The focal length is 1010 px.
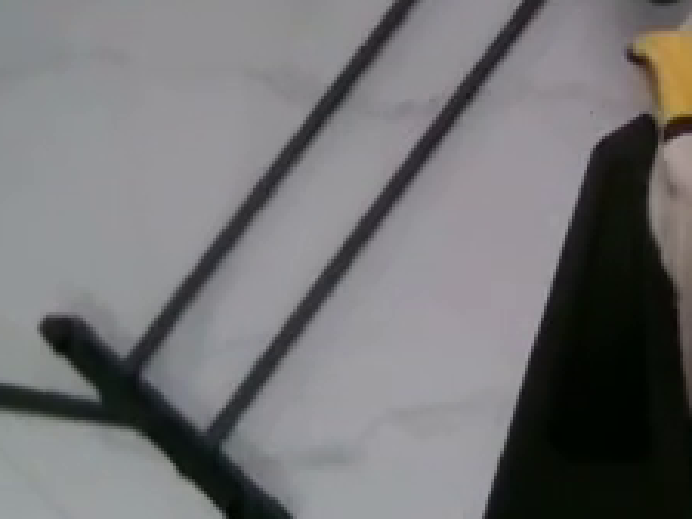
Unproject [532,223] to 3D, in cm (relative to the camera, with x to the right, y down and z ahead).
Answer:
(20.1, -3.6, 106.0)

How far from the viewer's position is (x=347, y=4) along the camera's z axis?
1.244 metres

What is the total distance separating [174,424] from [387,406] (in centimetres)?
23.2

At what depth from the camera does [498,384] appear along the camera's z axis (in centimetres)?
103.0

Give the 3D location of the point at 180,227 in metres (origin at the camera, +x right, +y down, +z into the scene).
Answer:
(-0.182, -0.040, 1.255)

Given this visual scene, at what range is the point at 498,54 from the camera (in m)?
1.133

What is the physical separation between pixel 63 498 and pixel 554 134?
2.189ft

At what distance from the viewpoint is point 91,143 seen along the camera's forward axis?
1.342m

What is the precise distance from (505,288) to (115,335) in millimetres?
466

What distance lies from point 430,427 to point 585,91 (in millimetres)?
395

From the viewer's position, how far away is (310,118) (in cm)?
122.0

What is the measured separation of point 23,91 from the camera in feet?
4.601

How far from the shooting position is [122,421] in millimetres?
1125

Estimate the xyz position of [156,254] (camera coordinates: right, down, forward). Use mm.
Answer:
(-209, -7, 1260)

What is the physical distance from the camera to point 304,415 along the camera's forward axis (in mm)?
1119

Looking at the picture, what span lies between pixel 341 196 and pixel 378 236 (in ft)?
0.232

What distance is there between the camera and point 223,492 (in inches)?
43.03

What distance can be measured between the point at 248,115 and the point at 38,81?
0.308 metres
